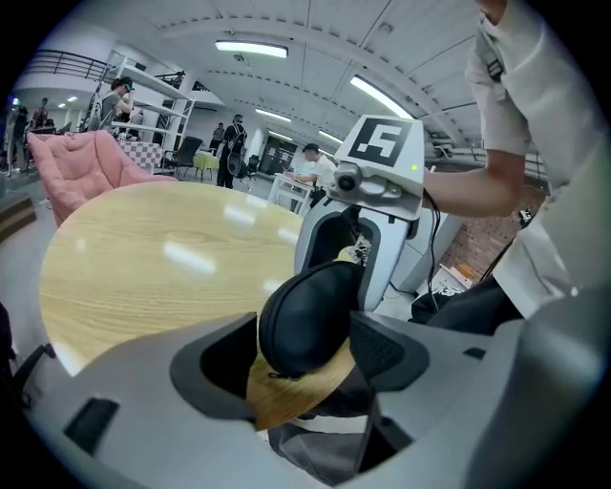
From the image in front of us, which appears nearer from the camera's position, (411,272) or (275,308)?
(275,308)

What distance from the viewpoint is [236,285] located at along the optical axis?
151 mm

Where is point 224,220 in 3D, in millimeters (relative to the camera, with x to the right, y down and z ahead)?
(-163, -48, 271)

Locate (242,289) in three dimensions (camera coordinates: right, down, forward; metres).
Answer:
(-0.070, 0.052, 0.149)

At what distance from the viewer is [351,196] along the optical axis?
0.477ft

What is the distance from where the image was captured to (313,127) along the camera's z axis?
13.899 ft

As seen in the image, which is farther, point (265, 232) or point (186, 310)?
point (265, 232)

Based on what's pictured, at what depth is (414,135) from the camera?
0.091 meters

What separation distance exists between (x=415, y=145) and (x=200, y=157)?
4061mm

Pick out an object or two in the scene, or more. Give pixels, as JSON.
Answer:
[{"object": "black glasses case", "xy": [310, 310]}]

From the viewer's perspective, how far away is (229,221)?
27.7 centimetres

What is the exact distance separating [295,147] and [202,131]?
10.930 feet

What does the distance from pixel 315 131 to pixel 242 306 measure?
5.833m

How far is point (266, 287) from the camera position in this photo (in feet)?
0.552

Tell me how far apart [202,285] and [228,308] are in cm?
3.8

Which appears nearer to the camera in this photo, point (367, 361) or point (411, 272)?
point (367, 361)

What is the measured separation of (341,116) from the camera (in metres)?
3.092

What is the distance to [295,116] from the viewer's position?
12.476ft
